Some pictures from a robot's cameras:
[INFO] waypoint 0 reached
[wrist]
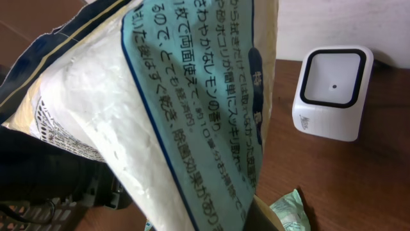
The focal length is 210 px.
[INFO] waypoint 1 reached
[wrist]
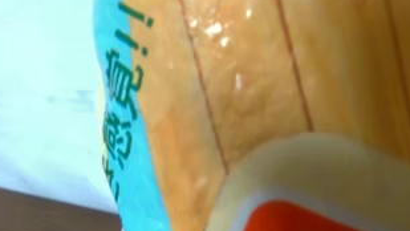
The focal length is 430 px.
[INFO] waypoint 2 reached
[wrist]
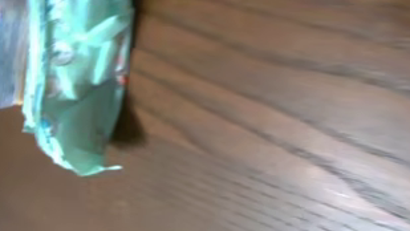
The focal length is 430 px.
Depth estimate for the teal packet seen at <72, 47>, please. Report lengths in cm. Around 19.8 centimeters.
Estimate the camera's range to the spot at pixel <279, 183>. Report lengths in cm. 18.6 centimeters, roughly.
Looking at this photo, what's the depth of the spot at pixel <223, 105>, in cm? I'd estimate 19.3 centimeters.
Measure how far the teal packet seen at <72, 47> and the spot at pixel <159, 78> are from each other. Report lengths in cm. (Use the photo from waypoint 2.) About 4.0 centimeters, straight-line.
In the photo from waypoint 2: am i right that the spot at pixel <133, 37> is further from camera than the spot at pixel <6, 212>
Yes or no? no
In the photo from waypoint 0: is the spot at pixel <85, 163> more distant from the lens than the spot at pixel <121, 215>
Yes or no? no
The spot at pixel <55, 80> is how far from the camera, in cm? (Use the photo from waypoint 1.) It's roughly 34.1 centimeters from the lens.
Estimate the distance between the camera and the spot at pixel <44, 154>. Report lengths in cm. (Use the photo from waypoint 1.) It's roughly 42.2 centimeters from the lens.
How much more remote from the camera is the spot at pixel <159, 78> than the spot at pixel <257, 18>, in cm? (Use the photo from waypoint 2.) Looks like 4.1 centimeters.
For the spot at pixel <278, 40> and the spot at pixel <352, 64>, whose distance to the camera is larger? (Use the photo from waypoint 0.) The farther one is the spot at pixel <278, 40>.
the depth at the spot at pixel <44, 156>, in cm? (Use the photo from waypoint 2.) Maybe 29.6 centimeters.
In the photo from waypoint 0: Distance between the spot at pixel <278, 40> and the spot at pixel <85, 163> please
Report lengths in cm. approx 39.4 centimeters
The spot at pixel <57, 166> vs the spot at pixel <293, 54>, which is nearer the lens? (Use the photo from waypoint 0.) The spot at pixel <57, 166>.
